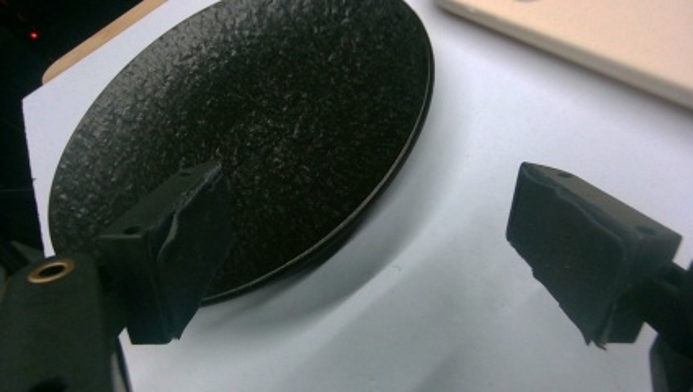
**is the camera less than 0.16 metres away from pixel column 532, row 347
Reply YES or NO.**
YES

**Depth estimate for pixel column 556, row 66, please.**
159 millimetres

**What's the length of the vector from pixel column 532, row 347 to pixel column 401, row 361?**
40 millimetres

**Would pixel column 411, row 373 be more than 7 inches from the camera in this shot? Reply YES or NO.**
NO

